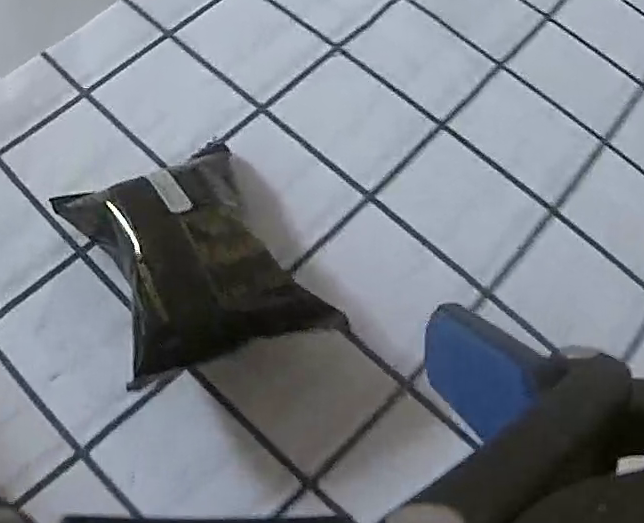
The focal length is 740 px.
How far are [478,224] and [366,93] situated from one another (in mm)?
62

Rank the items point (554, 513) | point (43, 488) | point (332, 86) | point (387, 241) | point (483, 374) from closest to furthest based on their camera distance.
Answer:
point (554, 513) → point (483, 374) → point (43, 488) → point (387, 241) → point (332, 86)

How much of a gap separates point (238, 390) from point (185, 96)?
0.348 feet

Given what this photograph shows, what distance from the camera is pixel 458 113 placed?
259 mm

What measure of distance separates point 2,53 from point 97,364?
13.1 centimetres

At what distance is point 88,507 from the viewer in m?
0.190

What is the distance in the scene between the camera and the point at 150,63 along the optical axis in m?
0.258

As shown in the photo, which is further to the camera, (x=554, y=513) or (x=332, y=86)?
(x=332, y=86)

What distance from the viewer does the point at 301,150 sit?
24.6 cm

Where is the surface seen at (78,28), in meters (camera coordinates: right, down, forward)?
(-0.093, -0.088, 0.264)

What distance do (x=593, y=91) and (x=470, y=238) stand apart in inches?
3.43

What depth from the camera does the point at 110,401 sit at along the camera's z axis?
0.204m

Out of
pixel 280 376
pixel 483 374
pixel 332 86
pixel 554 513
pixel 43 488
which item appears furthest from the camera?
pixel 332 86

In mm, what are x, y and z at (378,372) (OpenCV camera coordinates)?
(17, 33, 216)

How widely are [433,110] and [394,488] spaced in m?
0.131

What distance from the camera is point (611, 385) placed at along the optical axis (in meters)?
0.087

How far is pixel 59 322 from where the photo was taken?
0.212m

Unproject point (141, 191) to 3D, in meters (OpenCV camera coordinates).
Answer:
(-0.050, -0.019, 0.200)

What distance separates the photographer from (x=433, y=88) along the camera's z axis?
0.264 metres

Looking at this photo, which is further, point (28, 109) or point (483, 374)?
point (28, 109)

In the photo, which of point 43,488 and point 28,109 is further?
point 28,109

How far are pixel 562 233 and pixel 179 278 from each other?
0.428ft

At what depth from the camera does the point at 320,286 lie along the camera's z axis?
0.742ft
